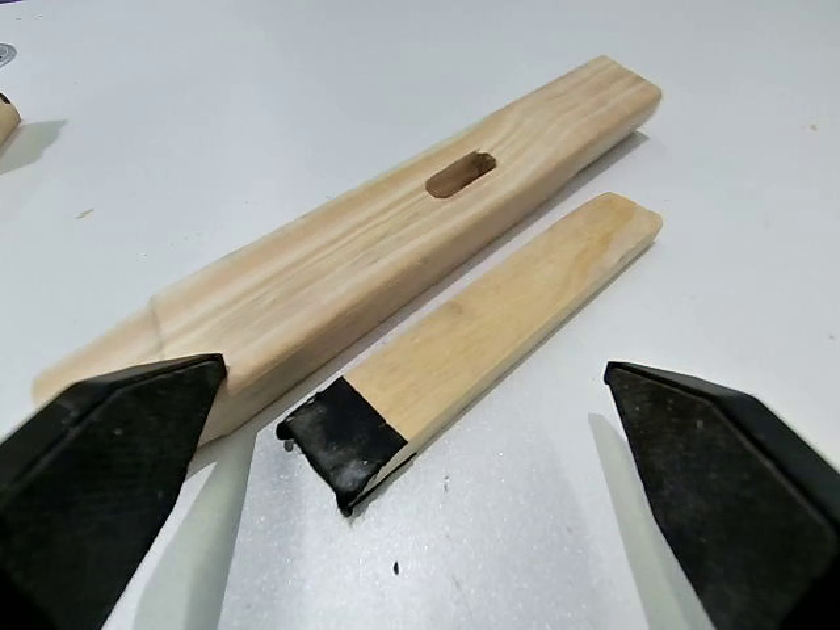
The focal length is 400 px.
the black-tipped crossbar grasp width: 3 centimetres
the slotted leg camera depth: 13 centimetres
